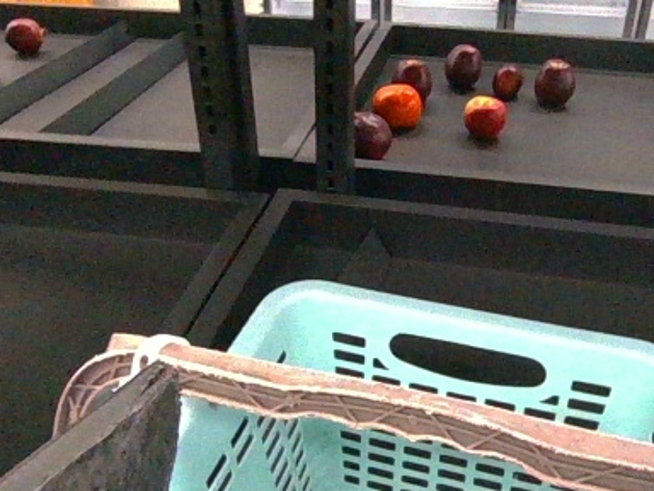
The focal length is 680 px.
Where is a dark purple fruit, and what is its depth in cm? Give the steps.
Pixel: (465, 60)
Endpoints: (463, 45), (463, 91)
Apparent size = 91 - 45 = 46 px
True size ≈ 9.6 cm
Depth = focal length × true size / apparent size = 680 × 9.6 / 46 = 141.9 cm
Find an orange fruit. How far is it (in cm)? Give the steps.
Pixel: (397, 103)
Endpoints: (373, 106), (421, 106)
Apparent size = 421 - 373 = 48 px
True size ≈ 8.5 cm
Depth = focal length × true size / apparent size = 680 × 8.5 / 48 = 120.4 cm
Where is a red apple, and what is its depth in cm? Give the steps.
Pixel: (484, 113)
Endpoints: (464, 117), (506, 117)
Apparent size = 506 - 464 = 42 px
True size ≈ 7.6 cm
Depth = focal length × true size / apparent size = 680 × 7.6 / 42 = 123.0 cm
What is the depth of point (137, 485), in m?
0.086
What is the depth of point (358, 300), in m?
0.468
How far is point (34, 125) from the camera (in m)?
1.211
